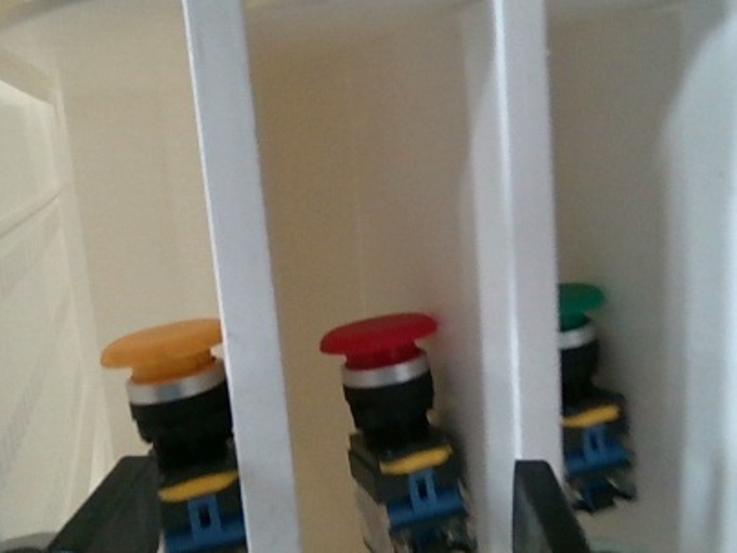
the orange-yellow button at (163, 351) camera distance: 0.196 m.
camera depth of the red button at (376, 336): 0.223 m.
depth of the spot at (477, 10): 0.159 m.
range the spot at (674, 451) to the red button at (376, 336): 0.102 m.
the orange-yellow button at (163, 351) → the spot at (480, 462) length: 0.096 m.
estimated depth of the spot at (447, 365): 0.219 m.
